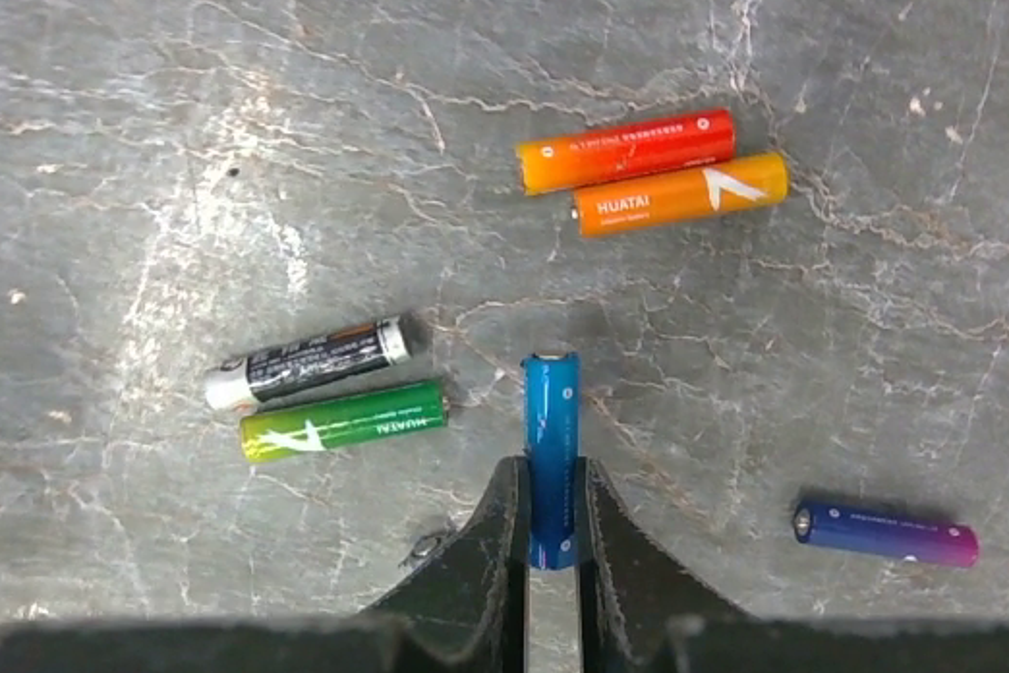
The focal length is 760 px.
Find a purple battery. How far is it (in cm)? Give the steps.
Position in the image: (822, 525)
Opposite edges: (793, 519), (978, 549)
Apparent size = √((978 − 793)² + (549 − 519)²) = 187 px
Actual size ≈ 4.5 cm
Depth = focal length × actual size ÷ apparent size = 760 × 4.5 ÷ 187 = 18.3 cm
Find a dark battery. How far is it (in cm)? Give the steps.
Position in the image: (271, 372)
Opposite edges: (205, 395), (403, 334)
Apparent size = √((403 − 205)² + (395 − 334)²) = 207 px
Actual size ≈ 4.2 cm
Depth = focal length × actual size ÷ apparent size = 760 × 4.2 ÷ 207 = 15.4 cm
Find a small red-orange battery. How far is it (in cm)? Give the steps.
Position in the image: (594, 157)
Opposite edges: (522, 170), (735, 131)
Apparent size = √((735 − 522)² + (170 − 131)²) = 217 px
Actual size ≈ 4.2 cm
Depth = focal length × actual size ÷ apparent size = 760 × 4.2 ÷ 217 = 14.7 cm
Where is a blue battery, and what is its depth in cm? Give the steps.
Position in the image: (551, 376)
Opposite edges: (550, 354), (550, 569)
Apparent size = 569 − 354 = 215 px
Actual size ≈ 4.2 cm
Depth = focal length × actual size ÷ apparent size = 760 × 4.2 ÷ 215 = 14.8 cm
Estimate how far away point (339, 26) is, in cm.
14.5
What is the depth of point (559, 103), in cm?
15.2
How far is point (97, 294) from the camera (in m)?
0.155
